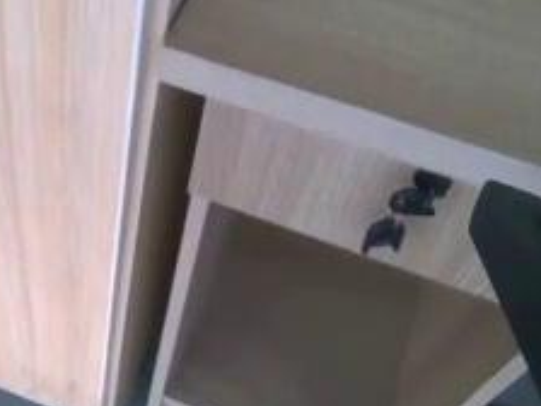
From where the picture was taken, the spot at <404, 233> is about 52.6 cm away.
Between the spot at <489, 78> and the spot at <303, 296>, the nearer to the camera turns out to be the spot at <489, 78>.
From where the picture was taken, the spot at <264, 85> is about 47.0 cm away.
